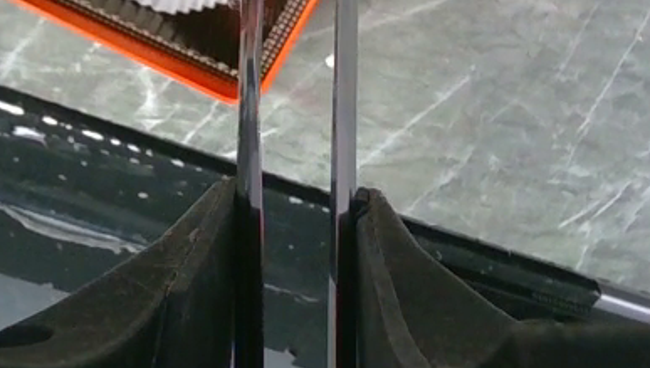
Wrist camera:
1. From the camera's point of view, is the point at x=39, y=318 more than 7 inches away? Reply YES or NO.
NO
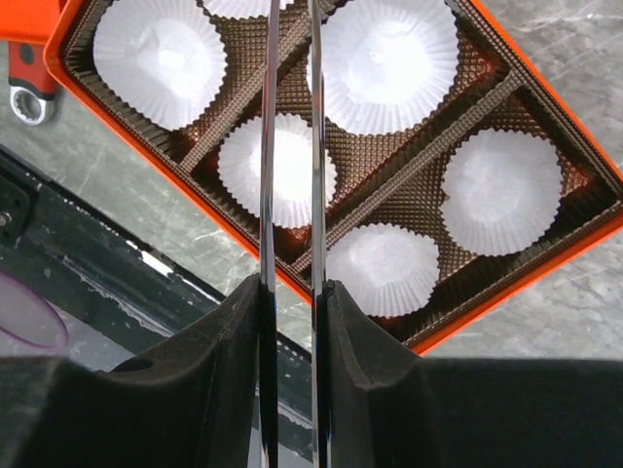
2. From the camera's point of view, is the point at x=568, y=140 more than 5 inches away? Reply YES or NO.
YES
